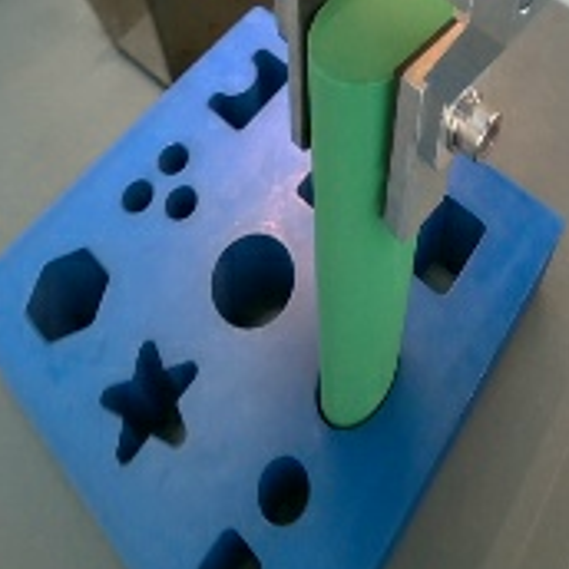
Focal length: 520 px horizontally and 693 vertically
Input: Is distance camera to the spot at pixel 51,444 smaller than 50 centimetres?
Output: Yes
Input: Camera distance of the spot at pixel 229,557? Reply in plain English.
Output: The spot at pixel 229,557 sits about 23.8 centimetres away.
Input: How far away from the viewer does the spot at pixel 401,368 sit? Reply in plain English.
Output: 23.8 centimetres.
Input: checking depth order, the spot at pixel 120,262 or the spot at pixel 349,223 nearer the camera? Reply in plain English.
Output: The spot at pixel 349,223, I think.
